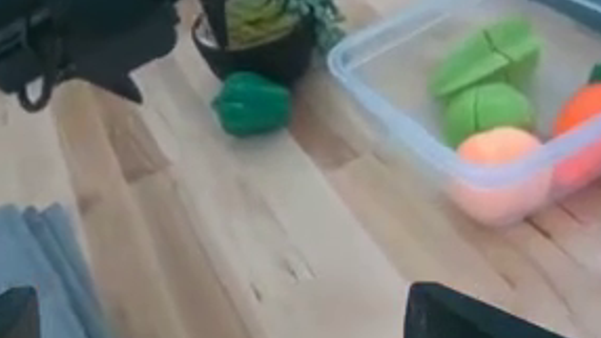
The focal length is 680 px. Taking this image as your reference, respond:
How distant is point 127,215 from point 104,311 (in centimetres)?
9.0

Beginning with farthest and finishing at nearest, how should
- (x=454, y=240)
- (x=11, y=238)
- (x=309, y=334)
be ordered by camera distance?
(x=11, y=238) > (x=454, y=240) > (x=309, y=334)

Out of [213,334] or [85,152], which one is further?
[85,152]

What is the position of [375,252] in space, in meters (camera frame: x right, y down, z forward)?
(0.044, 0.052, 0.436)

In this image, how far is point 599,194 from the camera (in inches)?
17.21

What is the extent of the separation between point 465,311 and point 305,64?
1.601 feet

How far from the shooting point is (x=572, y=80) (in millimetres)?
511

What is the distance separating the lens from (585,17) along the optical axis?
0.525 metres

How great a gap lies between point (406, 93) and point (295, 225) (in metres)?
0.146

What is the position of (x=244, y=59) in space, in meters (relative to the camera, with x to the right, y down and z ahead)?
(-0.045, -0.085, 0.537)

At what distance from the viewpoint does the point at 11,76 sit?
14.37 inches

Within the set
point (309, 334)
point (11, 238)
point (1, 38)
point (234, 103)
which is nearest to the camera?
point (1, 38)

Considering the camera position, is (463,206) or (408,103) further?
(408,103)

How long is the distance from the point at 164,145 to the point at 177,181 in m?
0.048

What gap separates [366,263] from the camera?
432 millimetres

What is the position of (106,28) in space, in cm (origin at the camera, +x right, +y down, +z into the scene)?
(-9.2, -6.7, 31.4)

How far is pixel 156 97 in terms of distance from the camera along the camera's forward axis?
61.3 cm

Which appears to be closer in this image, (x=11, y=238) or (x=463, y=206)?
(x=463, y=206)

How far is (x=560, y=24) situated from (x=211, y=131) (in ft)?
0.898

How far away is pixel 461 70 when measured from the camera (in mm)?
498

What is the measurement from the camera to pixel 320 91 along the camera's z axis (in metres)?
0.567

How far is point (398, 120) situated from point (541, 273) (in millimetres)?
114

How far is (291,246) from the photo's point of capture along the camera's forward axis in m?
0.453
